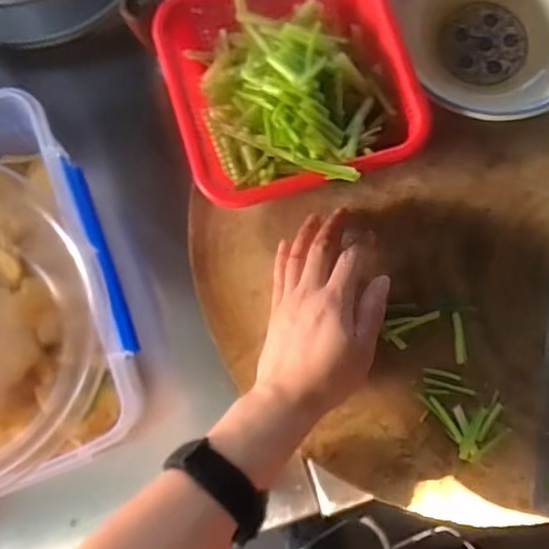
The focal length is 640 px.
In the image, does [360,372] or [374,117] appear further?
[374,117]

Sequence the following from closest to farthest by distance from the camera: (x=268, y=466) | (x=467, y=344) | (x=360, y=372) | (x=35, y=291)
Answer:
(x=268, y=466)
(x=360, y=372)
(x=467, y=344)
(x=35, y=291)

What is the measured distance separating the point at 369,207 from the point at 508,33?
7.56 inches

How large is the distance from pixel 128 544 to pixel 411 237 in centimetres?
31.8

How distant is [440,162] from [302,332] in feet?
0.672

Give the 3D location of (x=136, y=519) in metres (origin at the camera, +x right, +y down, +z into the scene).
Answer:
(-0.075, 0.133, 0.343)

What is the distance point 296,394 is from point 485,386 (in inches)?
6.55

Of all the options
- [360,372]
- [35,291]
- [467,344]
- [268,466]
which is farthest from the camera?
[35,291]

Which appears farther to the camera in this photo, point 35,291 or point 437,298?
point 35,291

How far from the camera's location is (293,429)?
404mm

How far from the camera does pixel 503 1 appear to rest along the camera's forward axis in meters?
0.529

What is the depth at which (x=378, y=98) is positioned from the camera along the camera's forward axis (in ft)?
1.645

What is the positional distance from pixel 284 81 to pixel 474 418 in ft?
0.946

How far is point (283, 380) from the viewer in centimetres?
42.0

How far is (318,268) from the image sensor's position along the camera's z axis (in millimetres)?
460

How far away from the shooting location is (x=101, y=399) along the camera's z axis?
1.810ft

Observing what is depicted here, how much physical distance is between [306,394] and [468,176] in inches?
9.53

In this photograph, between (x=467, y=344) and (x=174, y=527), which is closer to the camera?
(x=174, y=527)

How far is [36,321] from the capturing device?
1.832 feet

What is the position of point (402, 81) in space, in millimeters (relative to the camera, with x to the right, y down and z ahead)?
(97, -144, 481)

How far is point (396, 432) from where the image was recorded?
18.73 inches

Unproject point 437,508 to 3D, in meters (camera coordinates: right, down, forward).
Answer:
(0.123, 0.177, 0.463)

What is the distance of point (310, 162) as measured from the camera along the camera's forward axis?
46.5 cm
